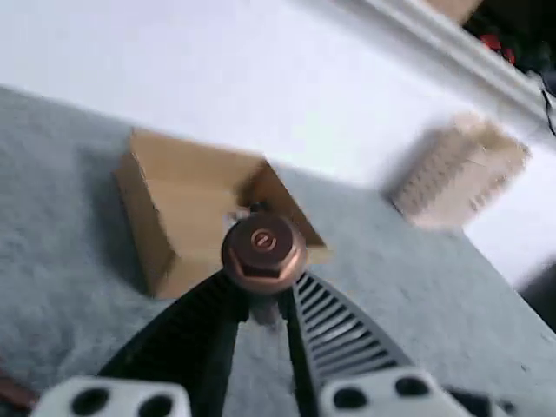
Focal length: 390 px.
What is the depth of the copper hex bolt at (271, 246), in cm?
10.1
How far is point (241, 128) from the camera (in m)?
0.516
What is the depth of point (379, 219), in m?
0.599
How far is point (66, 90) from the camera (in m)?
0.419
